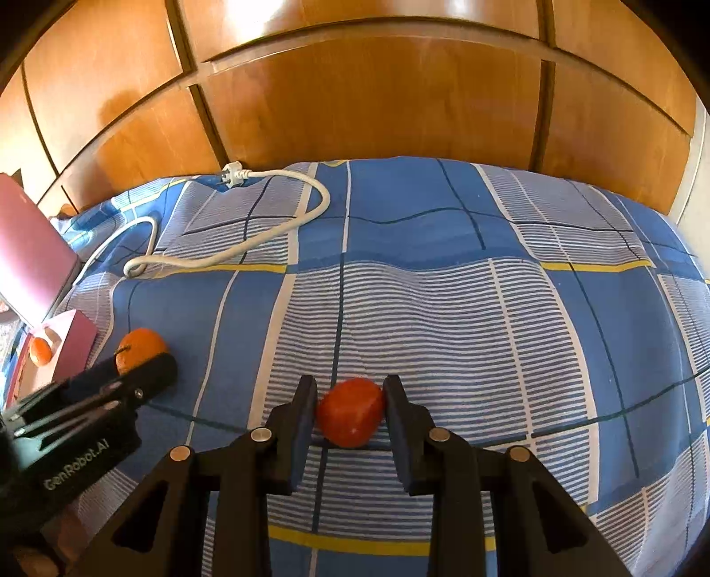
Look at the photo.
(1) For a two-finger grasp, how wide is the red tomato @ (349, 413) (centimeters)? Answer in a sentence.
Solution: Edge to edge, the red tomato @ (349, 413) spans 2.5 cm.
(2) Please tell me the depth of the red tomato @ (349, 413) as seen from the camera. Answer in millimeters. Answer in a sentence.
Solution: The red tomato @ (349, 413) sits 102 mm from the camera.
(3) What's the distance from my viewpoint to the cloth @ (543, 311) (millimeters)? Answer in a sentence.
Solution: Seen from the camera, the cloth @ (543, 311) lies at a depth of 128 mm.
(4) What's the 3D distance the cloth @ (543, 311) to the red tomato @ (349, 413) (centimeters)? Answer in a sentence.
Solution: A straight line from the cloth @ (543, 311) to the red tomato @ (349, 413) would be 12.2 cm long.
